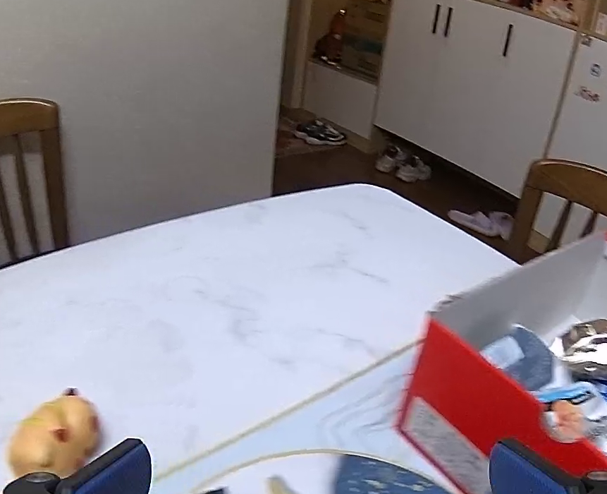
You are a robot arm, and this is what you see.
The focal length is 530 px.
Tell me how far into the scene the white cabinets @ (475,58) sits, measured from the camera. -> I'd estimate 220.9 cm.
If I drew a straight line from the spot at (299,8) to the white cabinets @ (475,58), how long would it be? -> It's about 127.4 cm.
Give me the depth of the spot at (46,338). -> About 42.2 cm.
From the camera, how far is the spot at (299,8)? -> About 300.8 cm from the camera.
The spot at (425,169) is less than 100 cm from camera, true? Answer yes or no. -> no
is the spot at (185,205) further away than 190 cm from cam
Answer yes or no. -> no
